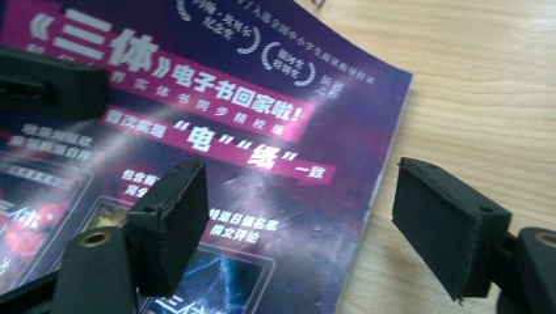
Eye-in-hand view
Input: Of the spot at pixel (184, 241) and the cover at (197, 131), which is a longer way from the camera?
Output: The cover at (197, 131)
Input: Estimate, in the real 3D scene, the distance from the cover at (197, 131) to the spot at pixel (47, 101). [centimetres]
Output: Roughly 6.4 cm
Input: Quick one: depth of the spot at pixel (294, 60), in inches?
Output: Roughly 6.1 in
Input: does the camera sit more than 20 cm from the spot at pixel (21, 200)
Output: No
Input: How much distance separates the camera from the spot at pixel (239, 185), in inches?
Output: Roughly 5.2 in
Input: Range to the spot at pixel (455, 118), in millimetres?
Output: Roughly 146 mm
